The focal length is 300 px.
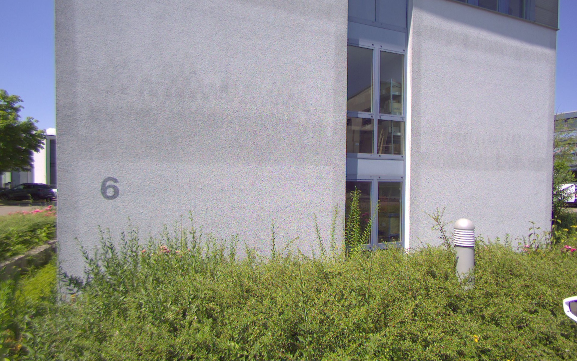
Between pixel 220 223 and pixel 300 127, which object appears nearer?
pixel 220 223

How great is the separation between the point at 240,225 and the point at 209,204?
785 millimetres

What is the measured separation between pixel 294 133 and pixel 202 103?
2.04 m

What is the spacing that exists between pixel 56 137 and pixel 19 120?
2229 centimetres

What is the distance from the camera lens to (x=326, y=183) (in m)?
6.92

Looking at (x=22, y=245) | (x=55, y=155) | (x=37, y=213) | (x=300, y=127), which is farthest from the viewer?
(x=37, y=213)

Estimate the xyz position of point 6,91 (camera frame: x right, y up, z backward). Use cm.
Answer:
(-2036, 626, -2116)

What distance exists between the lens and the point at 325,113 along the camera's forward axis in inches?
270

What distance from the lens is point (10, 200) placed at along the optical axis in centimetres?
2074

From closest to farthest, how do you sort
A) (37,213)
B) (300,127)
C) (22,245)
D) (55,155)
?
(55,155) → (300,127) → (22,245) → (37,213)

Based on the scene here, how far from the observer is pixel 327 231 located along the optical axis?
6.93m

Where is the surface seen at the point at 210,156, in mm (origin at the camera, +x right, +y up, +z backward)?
(-1633, 516, -6030)

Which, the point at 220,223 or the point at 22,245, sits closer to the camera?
the point at 220,223

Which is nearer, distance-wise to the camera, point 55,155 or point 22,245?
point 55,155

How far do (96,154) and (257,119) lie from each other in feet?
10.1

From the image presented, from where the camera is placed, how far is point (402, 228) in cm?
791

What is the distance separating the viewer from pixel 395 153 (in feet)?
25.4

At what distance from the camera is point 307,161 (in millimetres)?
6732

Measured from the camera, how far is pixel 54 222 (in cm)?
508

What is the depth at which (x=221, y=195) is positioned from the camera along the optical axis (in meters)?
6.10

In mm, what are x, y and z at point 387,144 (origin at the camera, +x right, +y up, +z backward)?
(2618, 988, -7980)

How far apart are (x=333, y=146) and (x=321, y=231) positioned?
6.40 ft

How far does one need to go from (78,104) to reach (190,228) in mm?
2880
